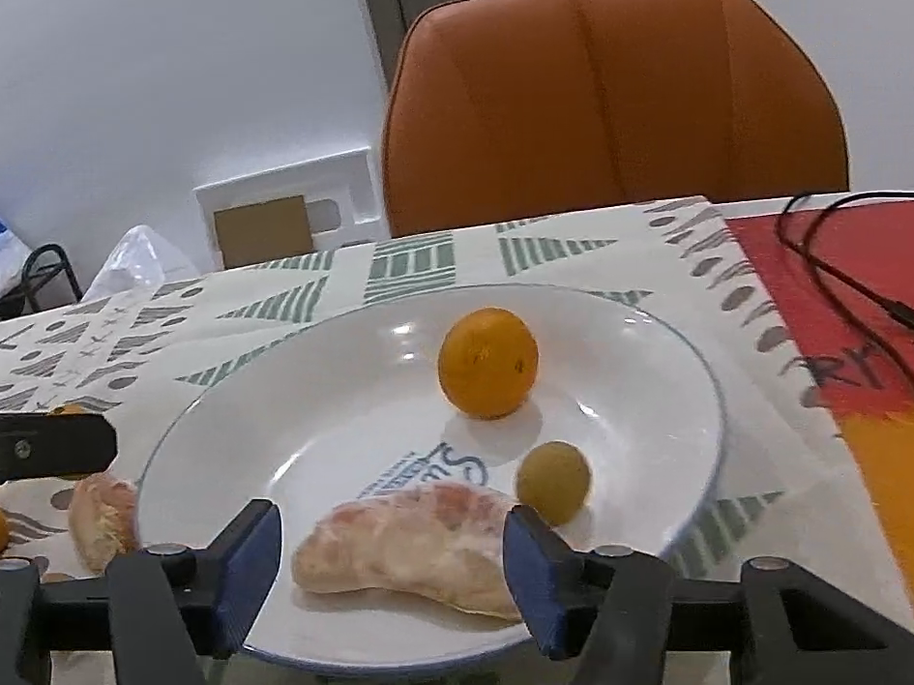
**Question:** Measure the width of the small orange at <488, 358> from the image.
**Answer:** 39 millimetres.

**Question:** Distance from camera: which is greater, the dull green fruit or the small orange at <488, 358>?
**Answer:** The small orange.

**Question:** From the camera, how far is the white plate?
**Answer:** 315 millimetres.

